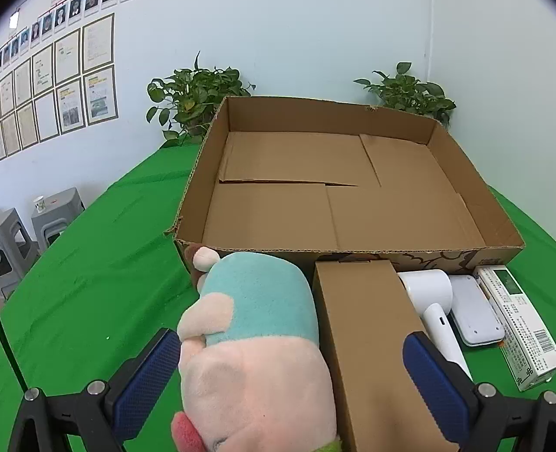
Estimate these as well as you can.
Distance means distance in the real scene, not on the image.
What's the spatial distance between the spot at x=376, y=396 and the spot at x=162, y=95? 1114 millimeters
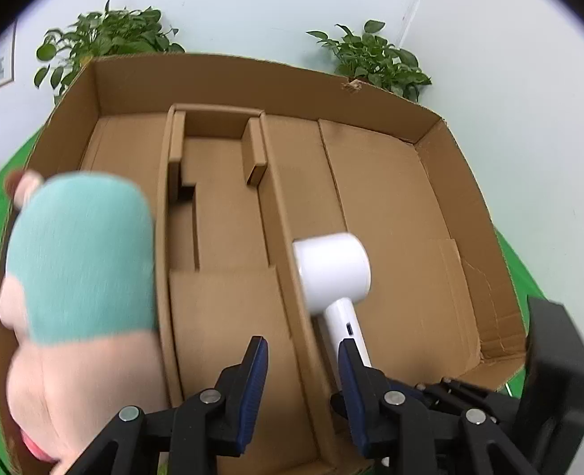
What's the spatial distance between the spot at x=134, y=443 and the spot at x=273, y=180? 172 millimeters
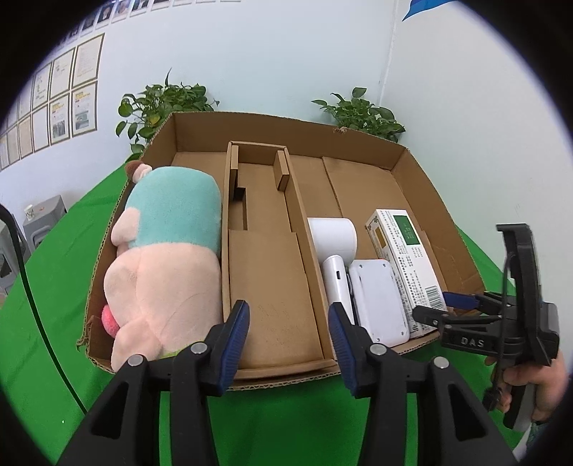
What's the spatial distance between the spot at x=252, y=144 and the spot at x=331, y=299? 220 millimeters
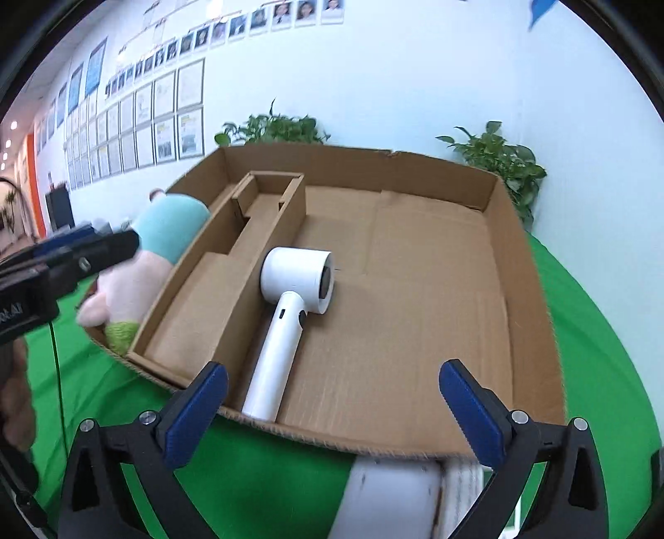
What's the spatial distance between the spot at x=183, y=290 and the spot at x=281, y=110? 1248 millimeters
